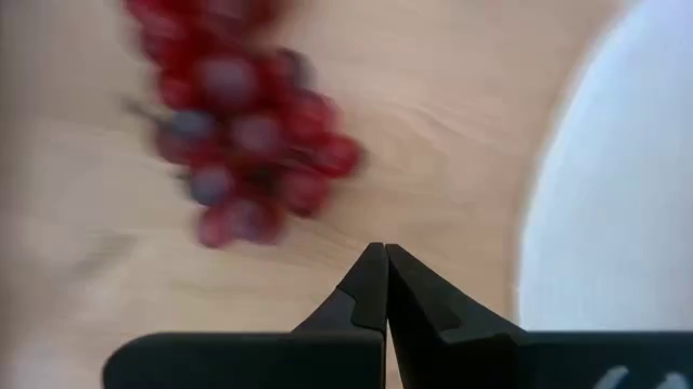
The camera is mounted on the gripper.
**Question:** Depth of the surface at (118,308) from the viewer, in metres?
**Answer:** Roughly 0.162 metres from the viewpoint.

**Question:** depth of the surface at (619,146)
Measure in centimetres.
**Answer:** It's roughly 15.6 centimetres from the lens.

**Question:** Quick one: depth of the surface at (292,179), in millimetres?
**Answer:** Close to 125 millimetres.

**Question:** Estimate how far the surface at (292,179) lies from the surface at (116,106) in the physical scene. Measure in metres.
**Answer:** About 0.089 metres apart.

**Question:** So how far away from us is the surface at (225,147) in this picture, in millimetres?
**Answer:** Its depth is about 114 millimetres.

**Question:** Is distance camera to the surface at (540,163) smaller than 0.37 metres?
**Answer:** Yes

